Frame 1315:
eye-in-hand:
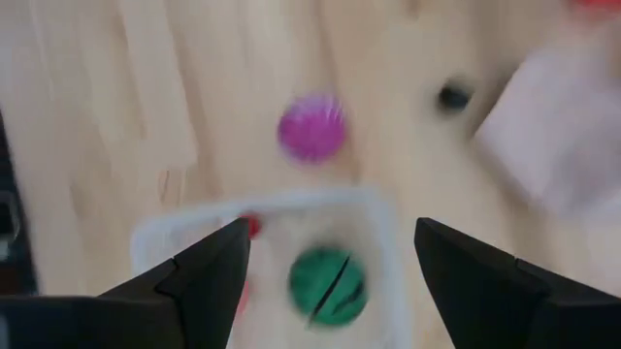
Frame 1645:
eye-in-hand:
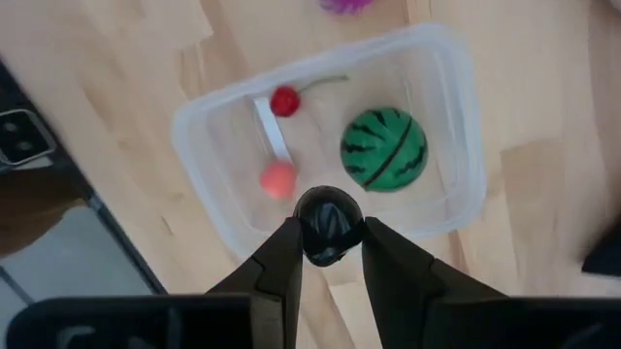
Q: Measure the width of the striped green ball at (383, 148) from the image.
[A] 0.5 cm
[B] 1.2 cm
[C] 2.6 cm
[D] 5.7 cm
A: [D]
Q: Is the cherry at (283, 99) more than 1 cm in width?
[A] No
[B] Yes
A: [B]
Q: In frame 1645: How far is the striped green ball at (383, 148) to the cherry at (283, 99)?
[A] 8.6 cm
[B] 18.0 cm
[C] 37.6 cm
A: [A]
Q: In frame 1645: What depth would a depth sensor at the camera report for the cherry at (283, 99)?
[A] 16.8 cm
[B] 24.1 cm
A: [B]
